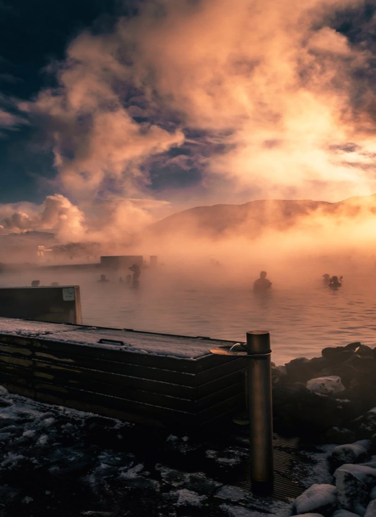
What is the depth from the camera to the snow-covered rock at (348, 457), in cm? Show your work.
Edge pixels: (328, 461), (367, 450)
Real size parallel to the image plane ≈ 38.7 cm
Size in pixels = √((367 - 328)² + (461 - 450)²) = 41 px
Focal length ≈ 420 px
Depth = focal length · real size / size in pixels = 420 · 38.7 / 41 = 396.4 cm
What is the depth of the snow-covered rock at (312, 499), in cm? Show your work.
Edge pixels: (293, 502), (336, 502)
Real size parallel to the image plane ≈ 32.0 cm
Size in pixels = 336 - 293 = 43 px
Depth = focal length · real size / size in pixels = 420 · 32.0 / 43 = 312.6 cm
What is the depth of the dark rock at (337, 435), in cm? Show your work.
Edge pixels: (323, 436), (355, 439)
Real size parallel to the image plane ≈ 34.1 cm
Size in pixels = √((355 - 323)² + (439 - 436)²) = 32 px
Depth = focal length · real size / size in pixels = 420 · 34.1 / 32 = 447.6 cm
